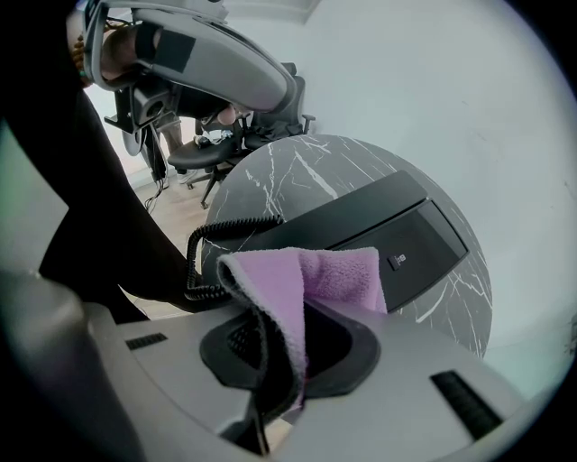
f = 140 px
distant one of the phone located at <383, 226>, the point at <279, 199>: The point at <279, 199>.
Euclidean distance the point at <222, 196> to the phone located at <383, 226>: 0.236 m.
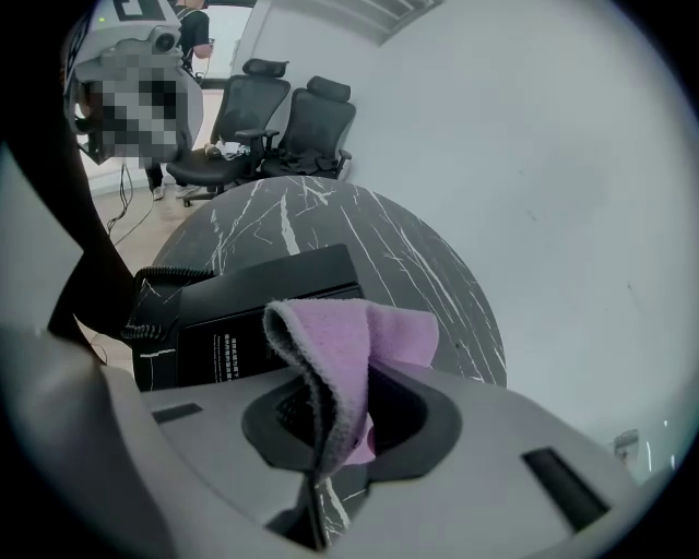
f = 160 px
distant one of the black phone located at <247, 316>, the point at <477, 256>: The point at <477, 256>.
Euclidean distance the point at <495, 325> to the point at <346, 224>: 0.533 m.
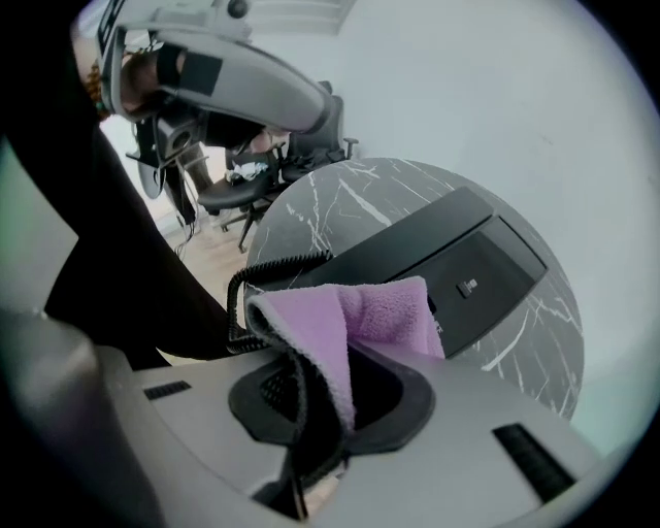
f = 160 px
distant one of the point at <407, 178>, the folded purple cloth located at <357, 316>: The point at <407, 178>.
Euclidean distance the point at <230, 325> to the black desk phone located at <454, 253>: 0.265 m.
